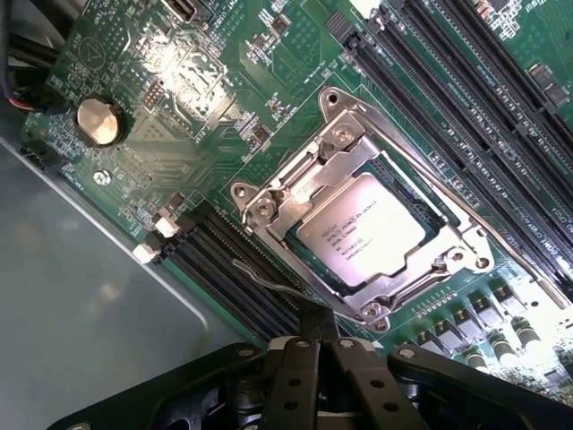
[request] What's the depth to the surface at (283, 28), in mm? Leave out the unit.
[reply] 129
[request] what depth is the surface at (154, 64) at
(in mm) Leave out the unit.
[reply] 143
[request] Of the two, the surface at (129, 81) and the surface at (201, 333), which one is farther back?
[reply] surface at (201, 333)
[request] quick q: the surface at (165, 259) under 430mm from the cam? (yes/no)
[reply] yes
